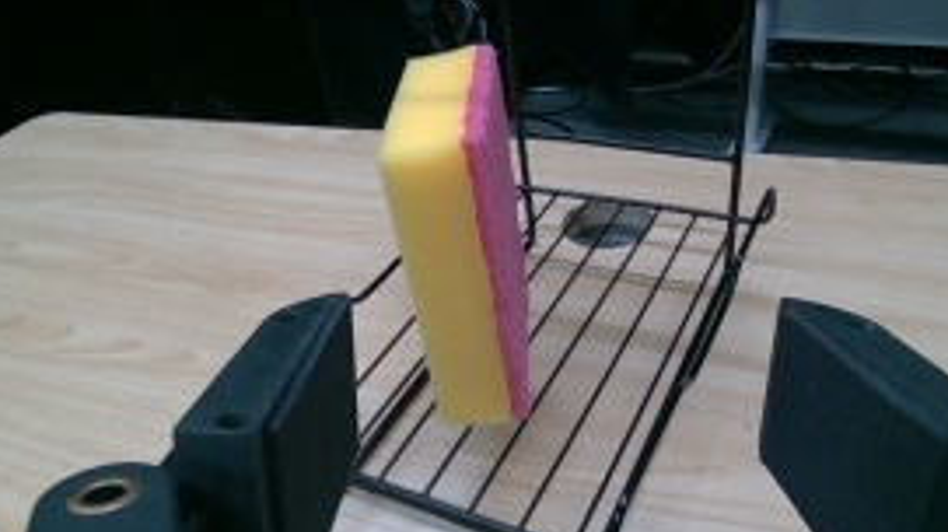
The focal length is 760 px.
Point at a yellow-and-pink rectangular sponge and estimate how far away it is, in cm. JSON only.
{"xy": [460, 239], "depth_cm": 21.7}
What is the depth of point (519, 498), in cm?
28.6
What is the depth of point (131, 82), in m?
1.53
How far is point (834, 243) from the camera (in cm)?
37.5
